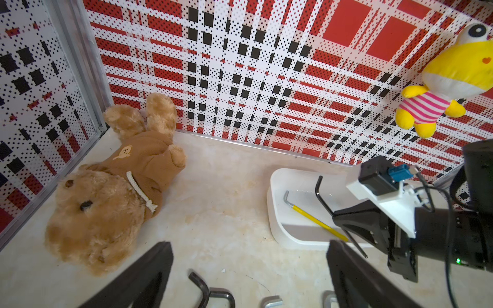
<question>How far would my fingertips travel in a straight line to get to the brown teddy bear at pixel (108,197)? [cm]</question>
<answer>24.9</answer>
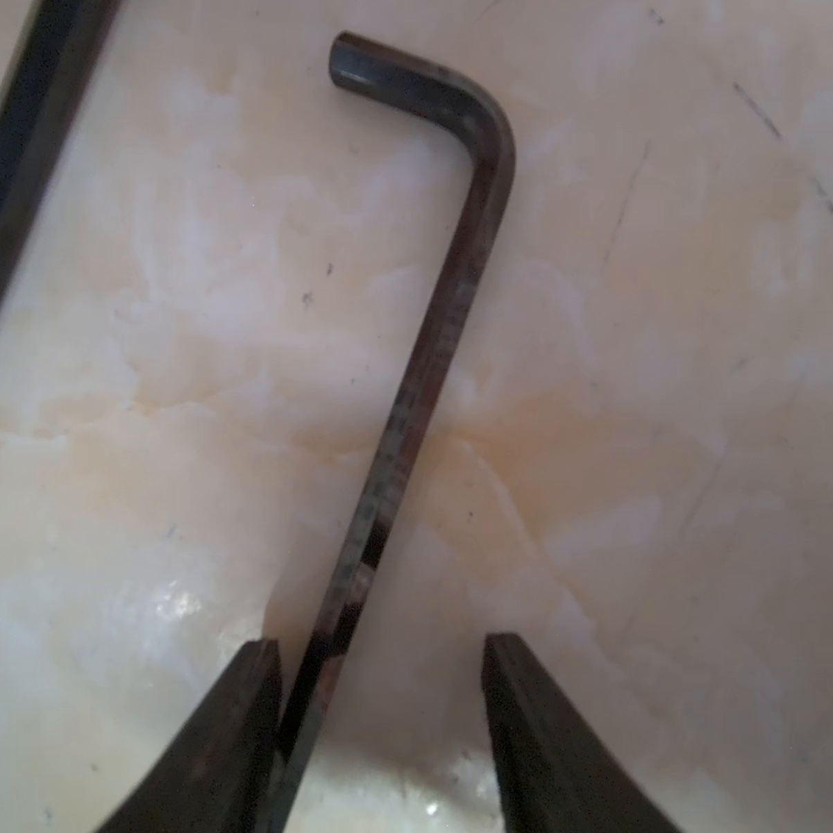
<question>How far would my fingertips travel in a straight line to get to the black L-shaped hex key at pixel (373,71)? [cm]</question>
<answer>11.2</answer>
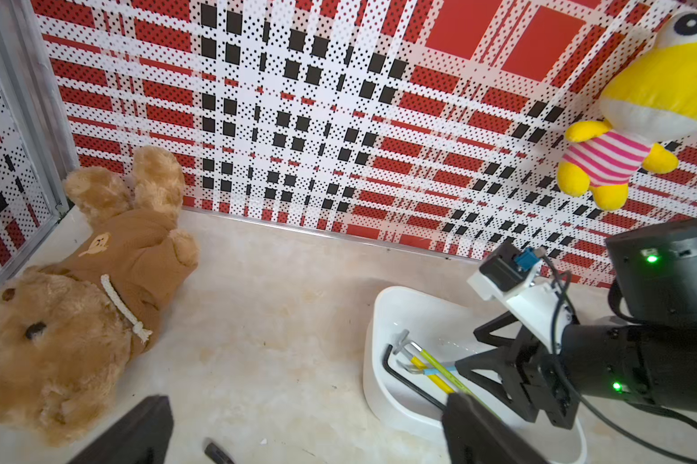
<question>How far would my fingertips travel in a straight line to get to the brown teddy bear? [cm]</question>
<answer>25.8</answer>
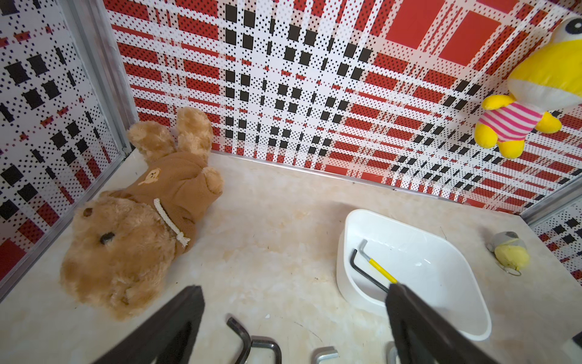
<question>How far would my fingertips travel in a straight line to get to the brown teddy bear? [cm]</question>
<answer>24.6</answer>
